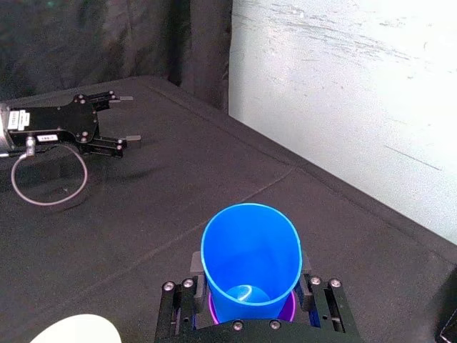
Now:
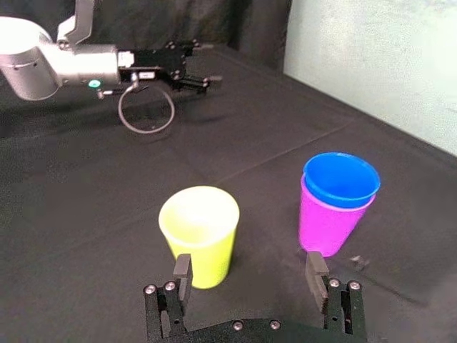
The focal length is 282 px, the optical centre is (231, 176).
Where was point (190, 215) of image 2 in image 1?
out of view
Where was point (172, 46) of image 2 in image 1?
[82, 101]
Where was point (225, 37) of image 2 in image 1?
[164, 70]
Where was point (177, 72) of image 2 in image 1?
[85, 134]
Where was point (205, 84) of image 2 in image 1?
[119, 147]
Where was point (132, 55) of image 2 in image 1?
[28, 115]
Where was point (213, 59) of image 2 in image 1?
[149, 97]
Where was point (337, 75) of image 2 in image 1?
[282, 108]
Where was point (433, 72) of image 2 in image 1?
[369, 111]
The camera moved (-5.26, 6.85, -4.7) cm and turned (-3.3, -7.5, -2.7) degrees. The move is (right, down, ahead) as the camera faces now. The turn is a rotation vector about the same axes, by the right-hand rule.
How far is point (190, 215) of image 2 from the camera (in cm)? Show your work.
Match in image 1: out of view, so can't triangulate
Depth by eye ≈ 25.5 cm
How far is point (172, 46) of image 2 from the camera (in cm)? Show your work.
Match in image 1: (82, 101)
Lens distortion: small
Corrected for the turn = (82, 101) rotated by (3.3, 7.5, 2.7) degrees = (128, 82)
Disparity in x = 128 − 172 = -44 px
Pixels from centre = 128 − 231 = -103 px
Depth = (focal length × move right − pixels from centre × move ahead) ÷ disparity = (282 × (-5.26) − (-103) × (-4.7)) ÷ (-44) = (-1483.32 − 484.1) ÷ (-44) = -1967.42 ÷ (-44) = 44.7 cm
